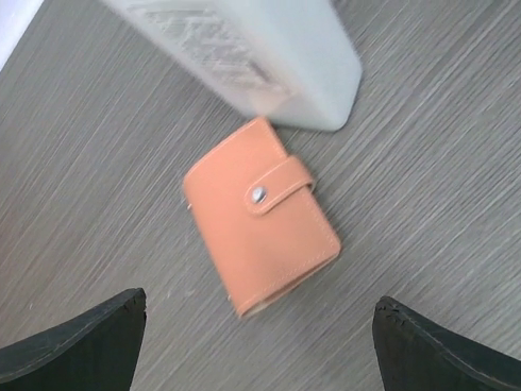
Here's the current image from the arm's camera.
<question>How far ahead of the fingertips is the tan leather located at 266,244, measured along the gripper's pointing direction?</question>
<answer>3.0 inches more.</answer>
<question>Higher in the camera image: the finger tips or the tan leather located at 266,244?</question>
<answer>In the camera image, the tan leather located at 266,244 appears higher than the finger tips.</answer>
